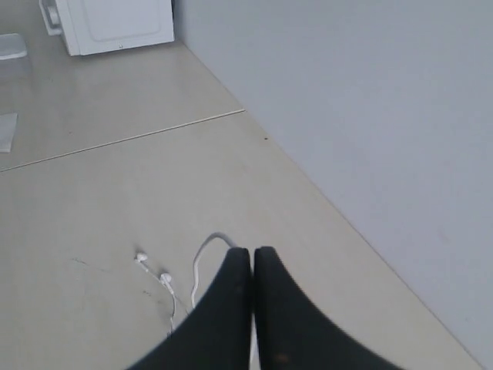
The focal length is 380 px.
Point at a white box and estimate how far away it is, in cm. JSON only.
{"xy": [116, 23], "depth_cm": 103.8}
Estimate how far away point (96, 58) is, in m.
1.051
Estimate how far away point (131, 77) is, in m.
0.989
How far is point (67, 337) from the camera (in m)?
0.506
